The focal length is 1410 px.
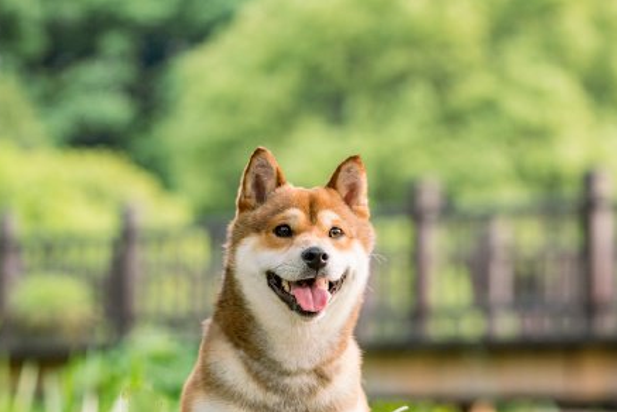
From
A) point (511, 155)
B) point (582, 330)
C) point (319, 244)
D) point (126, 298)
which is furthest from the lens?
point (511, 155)

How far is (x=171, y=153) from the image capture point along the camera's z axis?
1178 inches

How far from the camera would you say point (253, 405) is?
294cm

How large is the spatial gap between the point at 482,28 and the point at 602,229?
15219mm

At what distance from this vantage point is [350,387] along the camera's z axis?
302cm

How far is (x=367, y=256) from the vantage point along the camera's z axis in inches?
119

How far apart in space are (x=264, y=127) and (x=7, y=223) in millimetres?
12110

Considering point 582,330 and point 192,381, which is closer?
point 192,381

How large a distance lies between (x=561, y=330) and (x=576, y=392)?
0.61m

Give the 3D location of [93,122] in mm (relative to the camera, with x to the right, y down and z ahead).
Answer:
(-4619, -1807, 30761)

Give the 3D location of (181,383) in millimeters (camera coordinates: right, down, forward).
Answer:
(-576, 804, 6425)

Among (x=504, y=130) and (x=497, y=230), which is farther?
(x=504, y=130)

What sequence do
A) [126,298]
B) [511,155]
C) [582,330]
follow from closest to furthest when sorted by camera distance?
[582,330], [126,298], [511,155]

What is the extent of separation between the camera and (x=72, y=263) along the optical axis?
51.7 feet

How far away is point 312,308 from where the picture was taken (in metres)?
2.86

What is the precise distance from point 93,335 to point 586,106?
14.5 meters

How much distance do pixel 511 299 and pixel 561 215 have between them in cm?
86

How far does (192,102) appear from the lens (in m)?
28.7

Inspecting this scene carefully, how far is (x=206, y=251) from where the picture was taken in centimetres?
1465

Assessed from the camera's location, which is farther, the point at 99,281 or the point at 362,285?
the point at 99,281

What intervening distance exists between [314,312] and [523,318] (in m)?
9.72

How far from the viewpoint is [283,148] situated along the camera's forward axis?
26931 mm

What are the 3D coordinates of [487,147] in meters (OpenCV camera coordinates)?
(3.19, -1.05, 25.11)
